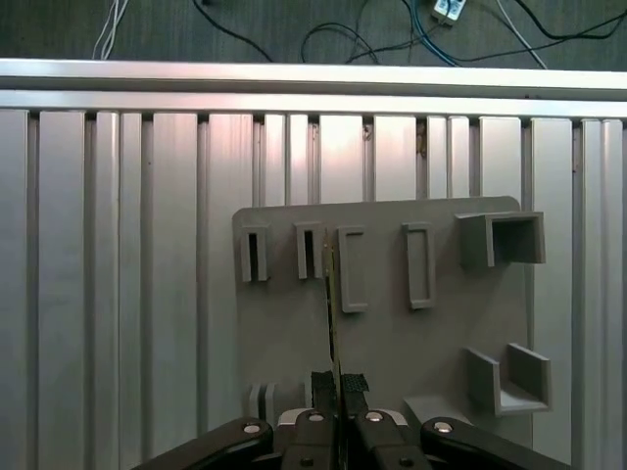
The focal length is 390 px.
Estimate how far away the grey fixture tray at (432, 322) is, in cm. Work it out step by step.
Physical span ≈ 20.6 cm
Opposite edges: (239, 332), (526, 319)
Apparent span = √((526 - 239)² + (332 - 319)²) = 287 px
Depth = focal length × physical span / apparent span = 390 × 20.6 / 287 = 28.0 cm
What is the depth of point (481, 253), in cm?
24.7
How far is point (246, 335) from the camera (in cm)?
27.1
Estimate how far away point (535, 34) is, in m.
1.162
